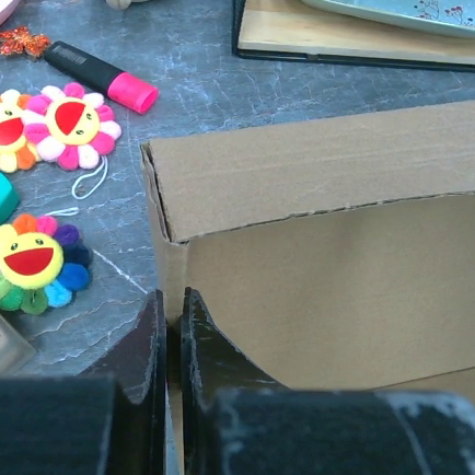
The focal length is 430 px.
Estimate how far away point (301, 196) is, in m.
0.112
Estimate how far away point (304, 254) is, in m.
0.186
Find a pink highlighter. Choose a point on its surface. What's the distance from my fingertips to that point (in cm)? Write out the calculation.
Where the fingertips would meet: at (177, 302), depth ≈ 14.9 cm
Pink highlighter: at (126, 89), depth ≈ 34.0 cm
Forward = object depth - fingertip depth = 34.0 - 14.9 = 19.1 cm
Right of the fingertips ≈ -4.3 cm
Down from the fingertips ≈ -14.5 cm
Straight-line distance = √(forward² + right² + down²) = √(19.1² + (-4.3)² + (-14.5)²) = 24.4 cm
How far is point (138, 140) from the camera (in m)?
0.339
